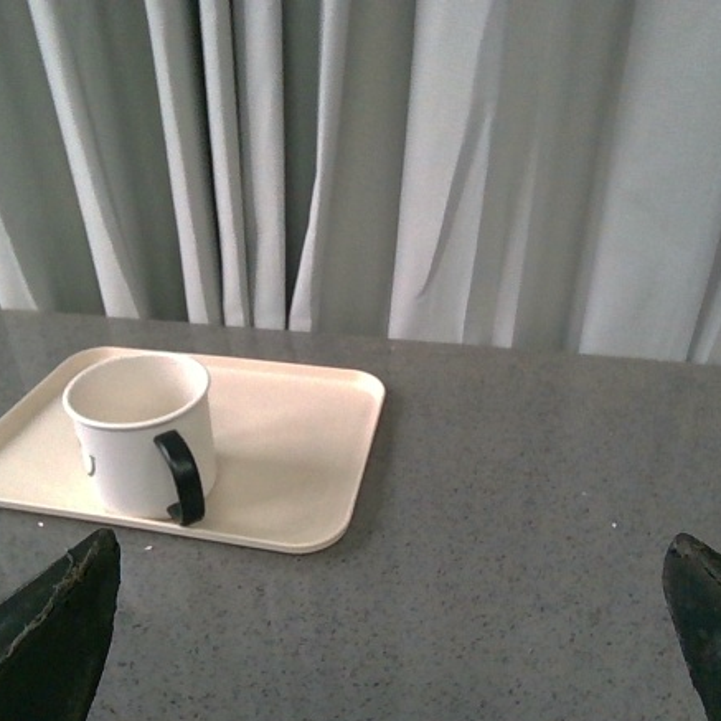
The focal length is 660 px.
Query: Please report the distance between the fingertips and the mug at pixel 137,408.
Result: 41.4 centimeters.
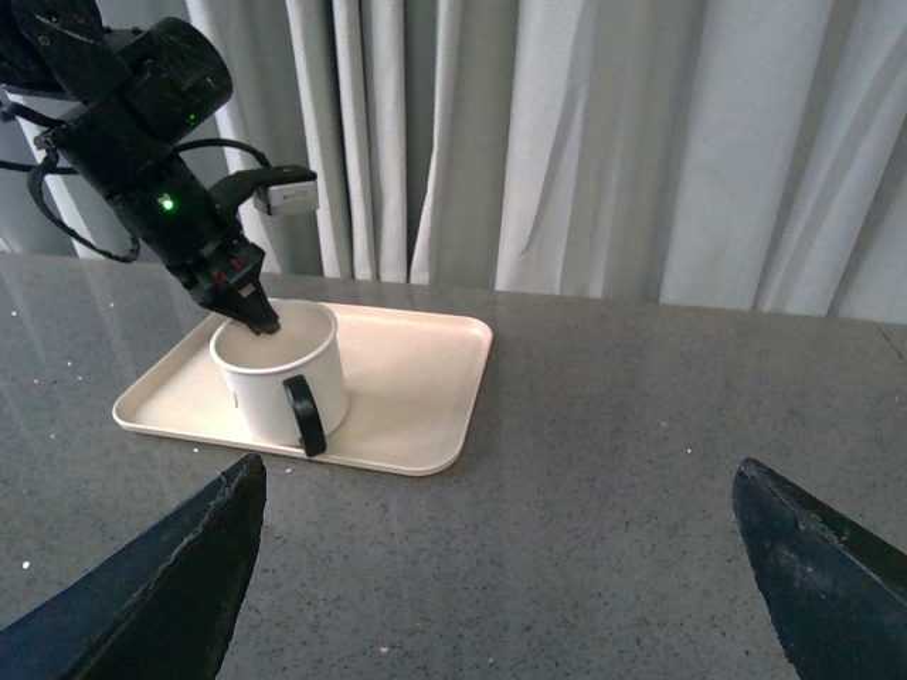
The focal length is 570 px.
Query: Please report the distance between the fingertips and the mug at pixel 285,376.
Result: 32.9 centimeters.
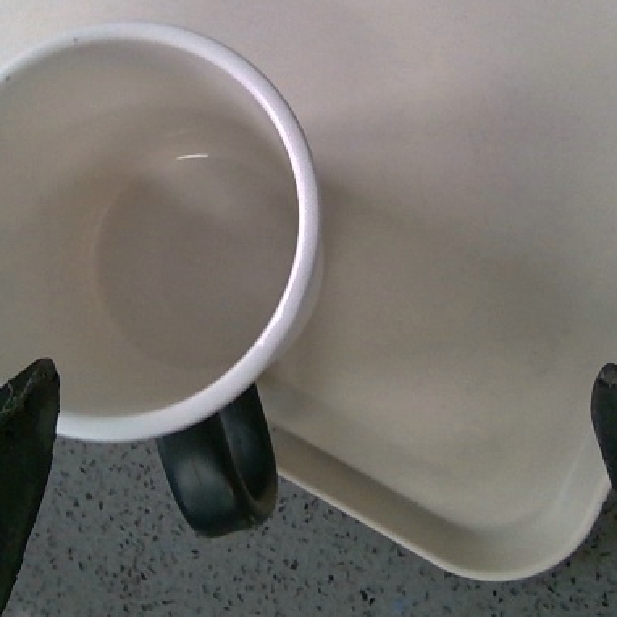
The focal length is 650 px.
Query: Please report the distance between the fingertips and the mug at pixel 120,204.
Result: 15.0 centimeters.
